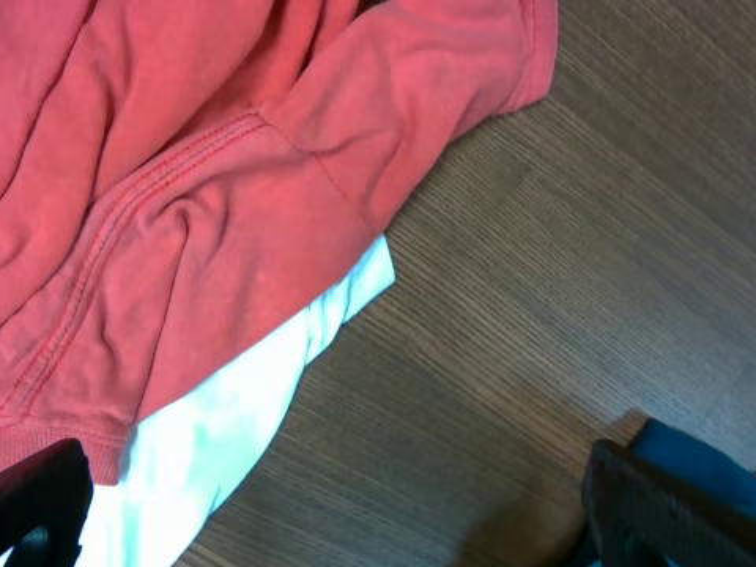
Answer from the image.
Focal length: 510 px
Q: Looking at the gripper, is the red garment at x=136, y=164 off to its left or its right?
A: left
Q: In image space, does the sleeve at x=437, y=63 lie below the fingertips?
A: no
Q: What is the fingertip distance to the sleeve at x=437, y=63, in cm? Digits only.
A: 15.6
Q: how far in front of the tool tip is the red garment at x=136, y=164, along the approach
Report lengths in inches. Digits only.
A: 4.1
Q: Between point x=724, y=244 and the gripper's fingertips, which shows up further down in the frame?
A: the gripper's fingertips
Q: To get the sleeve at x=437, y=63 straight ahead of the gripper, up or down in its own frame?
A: up
